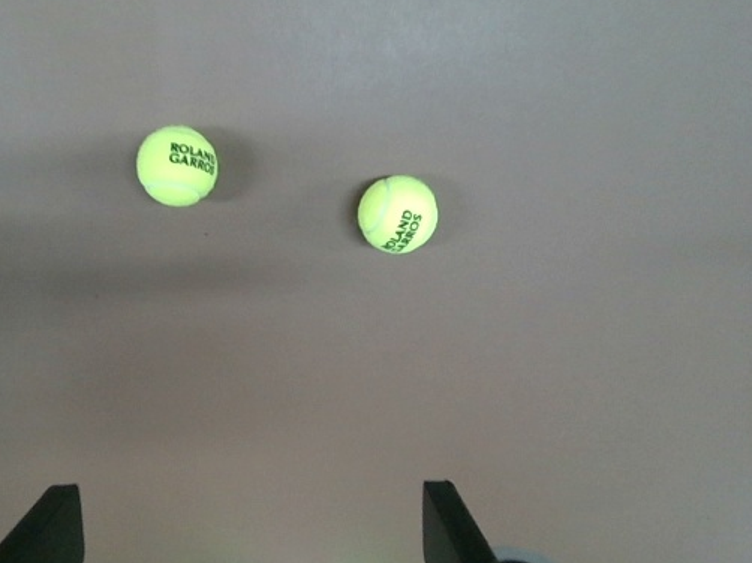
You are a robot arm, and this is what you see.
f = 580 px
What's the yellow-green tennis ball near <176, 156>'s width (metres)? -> 0.067 metres.
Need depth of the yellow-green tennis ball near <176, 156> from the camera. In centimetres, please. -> 47.1 centimetres.
